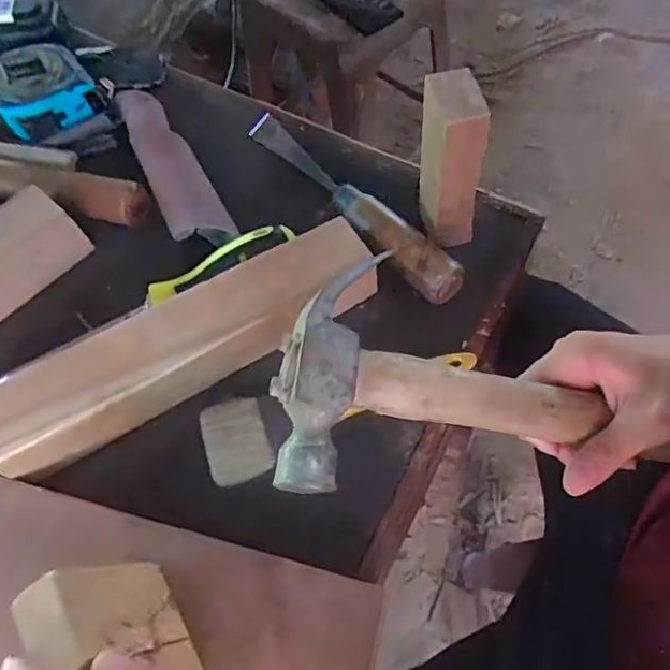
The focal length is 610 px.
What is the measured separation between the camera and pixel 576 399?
0.328 m

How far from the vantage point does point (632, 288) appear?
122.3 cm

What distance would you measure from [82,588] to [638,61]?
168.9 centimetres

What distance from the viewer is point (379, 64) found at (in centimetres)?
127.6

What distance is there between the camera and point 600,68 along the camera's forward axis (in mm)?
1451

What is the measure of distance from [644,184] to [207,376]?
1.273 m

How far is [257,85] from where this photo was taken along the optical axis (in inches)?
50.14

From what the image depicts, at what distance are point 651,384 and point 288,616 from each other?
237mm

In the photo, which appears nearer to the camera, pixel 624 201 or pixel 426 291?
pixel 426 291

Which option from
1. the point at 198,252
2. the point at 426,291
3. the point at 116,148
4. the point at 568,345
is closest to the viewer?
the point at 568,345

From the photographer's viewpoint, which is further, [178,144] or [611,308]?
[611,308]

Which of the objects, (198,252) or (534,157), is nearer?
(198,252)

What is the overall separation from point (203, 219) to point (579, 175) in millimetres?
1116

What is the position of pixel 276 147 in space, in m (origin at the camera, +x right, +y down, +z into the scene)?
(-0.044, -0.152, 0.494)

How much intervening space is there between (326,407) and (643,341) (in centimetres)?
19.7

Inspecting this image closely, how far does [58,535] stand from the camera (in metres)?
0.370

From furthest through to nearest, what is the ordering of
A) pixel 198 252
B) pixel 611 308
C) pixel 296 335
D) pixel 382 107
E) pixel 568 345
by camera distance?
pixel 382 107 > pixel 611 308 > pixel 198 252 > pixel 568 345 > pixel 296 335

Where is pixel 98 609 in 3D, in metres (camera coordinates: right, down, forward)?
(-0.103, 0.122, 0.299)

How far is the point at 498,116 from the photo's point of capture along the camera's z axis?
1.398 meters

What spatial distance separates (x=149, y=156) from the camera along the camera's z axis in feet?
1.589

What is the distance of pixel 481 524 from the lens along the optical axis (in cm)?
103.3

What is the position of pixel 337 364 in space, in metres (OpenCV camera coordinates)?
(0.003, 0.013, 0.289)

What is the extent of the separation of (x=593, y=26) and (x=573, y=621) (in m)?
1.603
